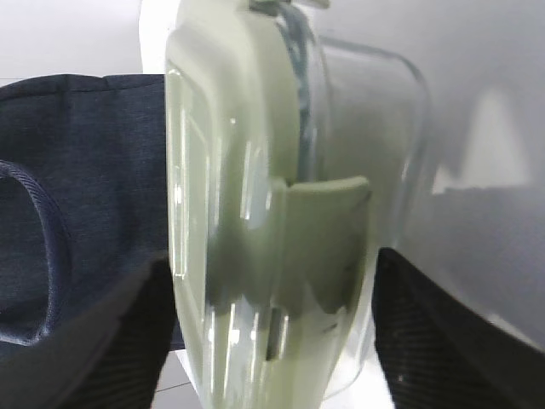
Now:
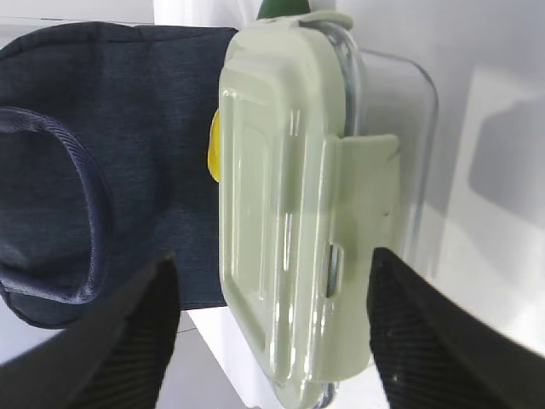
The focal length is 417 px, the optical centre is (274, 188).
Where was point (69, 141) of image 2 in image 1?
[30, 184]
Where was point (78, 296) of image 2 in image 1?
[37, 337]
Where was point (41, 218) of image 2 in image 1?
[6, 262]
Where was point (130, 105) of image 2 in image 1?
[96, 149]
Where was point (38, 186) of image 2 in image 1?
[4, 230]
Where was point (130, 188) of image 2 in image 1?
[95, 229]
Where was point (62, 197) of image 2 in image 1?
[27, 240]
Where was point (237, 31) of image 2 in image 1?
hidden
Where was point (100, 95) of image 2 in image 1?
[67, 141]
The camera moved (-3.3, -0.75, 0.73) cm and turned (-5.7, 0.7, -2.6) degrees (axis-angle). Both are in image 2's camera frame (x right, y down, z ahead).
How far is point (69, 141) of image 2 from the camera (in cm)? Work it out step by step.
Match in image 1: (30, 184)
Lens distortion: small
Corrected for the turn = (30, 184) rotated by (5.7, -0.7, 2.6) degrees = (23, 131)
Disparity in x = 23 - 69 = -46 px
Pixels from centre = 23 - 274 = -251 px
Depth = (focal length × move right - pixels from centre × move ahead) / disparity = (417 × (-3.3) - (-251) × 0.73) / (-46) = (-1376.1 - (-183.23)) / (-46) = -1192.87 / (-46) = 25.9 cm
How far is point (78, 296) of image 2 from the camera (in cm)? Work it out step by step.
Match in image 1: (37, 337)
Lens distortion: small
Corrected for the turn = (37, 337) rotated by (5.7, -0.7, 2.6) degrees = (32, 282)
Disparity in x = 32 - 78 = -46 px
Pixels from centre = 32 - 274 = -242 px
Depth = (focal length × move right - pixels from centre × move ahead) / disparity = (417 × (-3.3) - (-242) × 0.73) / (-46) = (-1376.1 - (-176.66)) / (-46) = -1199.44 / (-46) = 26.1 cm
